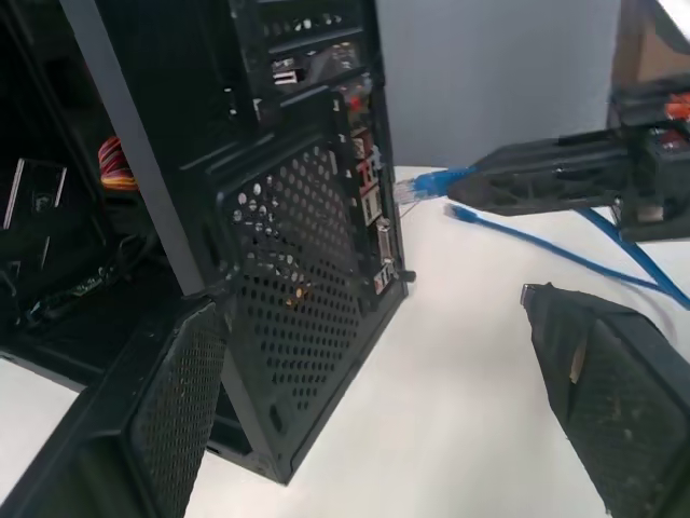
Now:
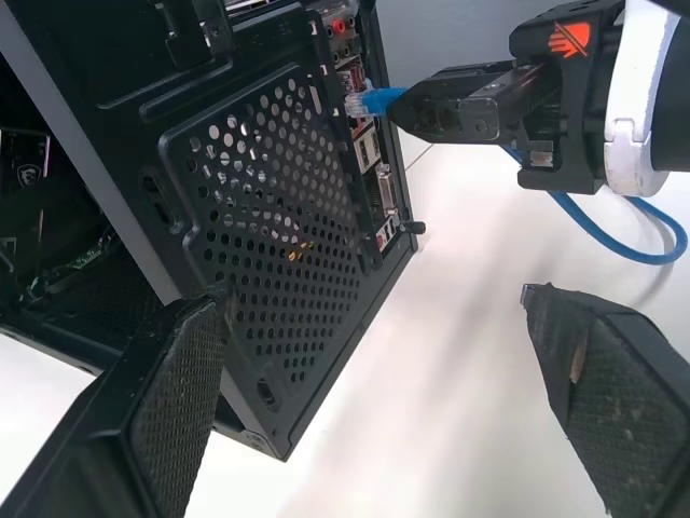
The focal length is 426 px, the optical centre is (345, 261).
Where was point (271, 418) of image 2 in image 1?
[278, 441]
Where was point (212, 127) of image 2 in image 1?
[256, 185]
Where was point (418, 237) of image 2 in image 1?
[409, 285]
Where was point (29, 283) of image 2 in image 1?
[30, 307]
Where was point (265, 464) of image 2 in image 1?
[267, 490]
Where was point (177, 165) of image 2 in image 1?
[228, 216]
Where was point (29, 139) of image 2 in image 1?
[46, 170]
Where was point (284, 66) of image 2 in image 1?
[312, 135]
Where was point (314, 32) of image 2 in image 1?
[336, 109]
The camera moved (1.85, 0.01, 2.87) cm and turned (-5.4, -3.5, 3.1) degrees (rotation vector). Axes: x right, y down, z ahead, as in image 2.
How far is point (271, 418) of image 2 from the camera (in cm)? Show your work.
Match in image 1: (278, 441)
Lens distortion: small
With the camera's turn undone = (278, 441) rotated by (5.4, 3.5, -3.1) degrees = (315, 397)
Shift in x = 315 − 271 = 44 px
Pixels from centre = 315 − 345 = -30 px
Depth = (focal length × move right − pixels from centre × move ahead) / shift = (426 × 1.85 − (-30) × 2.87) / 44 = (788.1 − (-86.1)) / 44 = 874.2 / 44 = 19.9 cm
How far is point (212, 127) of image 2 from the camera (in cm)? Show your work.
Match in image 1: (256, 185)
Lens distortion: small
With the camera's turn undone = (256, 185) rotated by (5.4, 3.5, -3.1) degrees = (276, 148)
Shift in x = 276 − 212 = 64 px
Pixels from centre = 276 − 345 = -69 px
Depth = (focal length × move right − pixels from centre × move ahead) / shift = (426 × 1.85 − (-69) × 2.87) / 64 = (788.1 − (-198.03)) / 64 = 986.13 / 64 = 15.4 cm
